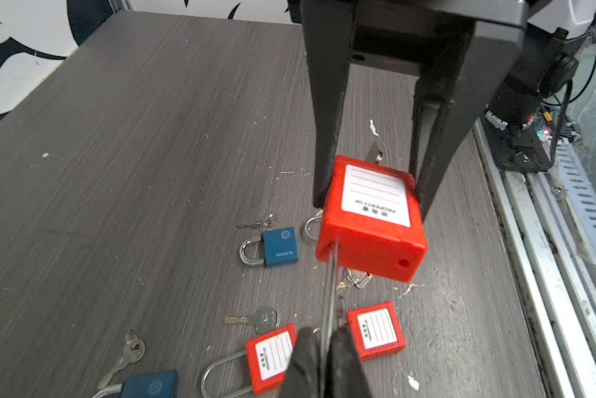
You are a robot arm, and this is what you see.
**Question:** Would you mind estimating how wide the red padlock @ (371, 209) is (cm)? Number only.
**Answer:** 3.8

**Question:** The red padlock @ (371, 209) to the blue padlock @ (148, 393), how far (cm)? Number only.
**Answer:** 26.3

